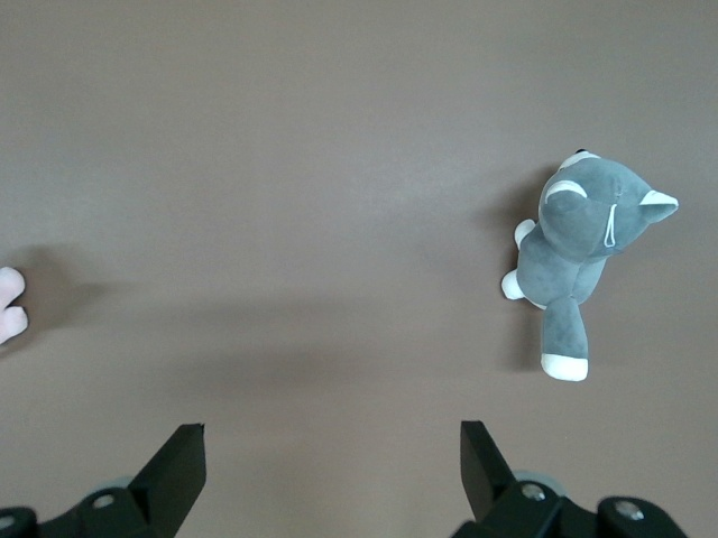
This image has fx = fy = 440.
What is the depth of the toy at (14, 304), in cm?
60.7
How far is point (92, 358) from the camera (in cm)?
61.7
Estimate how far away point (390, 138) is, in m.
0.593
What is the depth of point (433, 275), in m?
0.611
